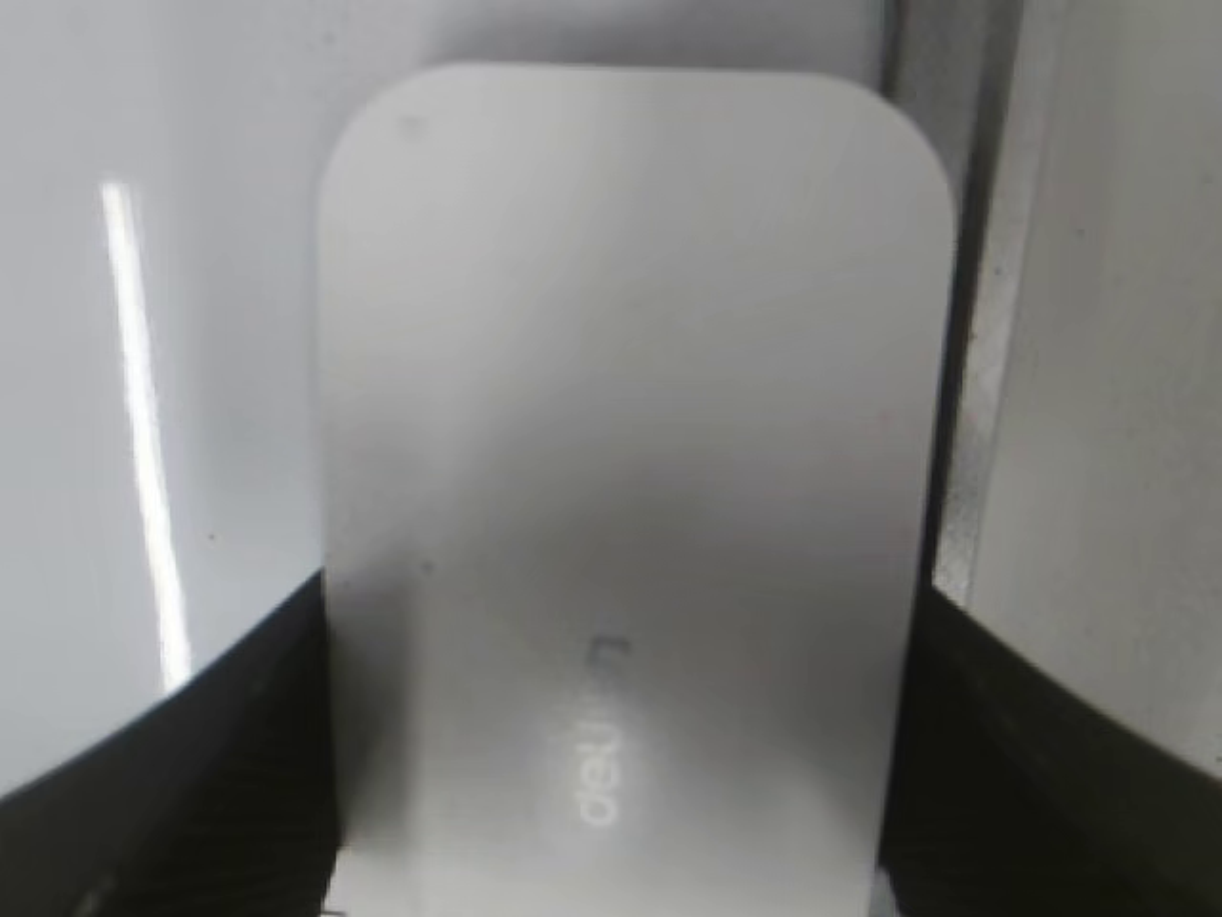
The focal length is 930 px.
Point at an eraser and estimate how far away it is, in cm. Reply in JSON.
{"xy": [631, 381], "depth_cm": 9.0}
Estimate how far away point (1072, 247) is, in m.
0.122
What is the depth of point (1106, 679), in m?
0.138
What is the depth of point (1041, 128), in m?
0.113
